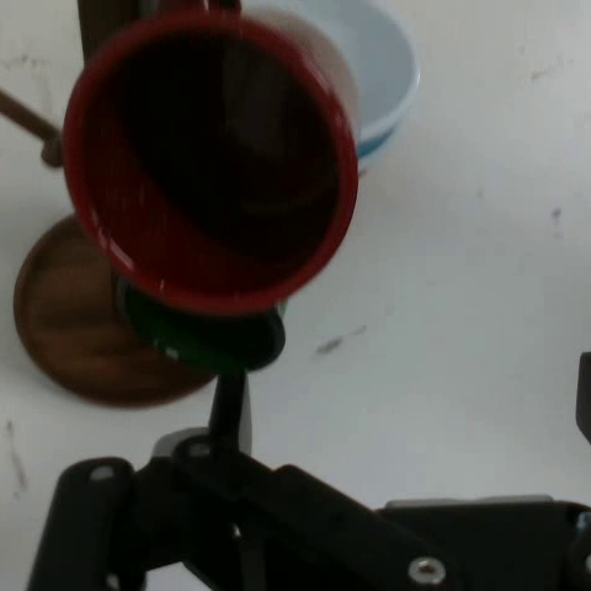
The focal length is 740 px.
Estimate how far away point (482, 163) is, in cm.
59.4
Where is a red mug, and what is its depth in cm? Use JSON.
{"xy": [209, 153], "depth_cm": 31.9}
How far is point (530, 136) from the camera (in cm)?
61.7
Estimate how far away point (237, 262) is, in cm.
30.5
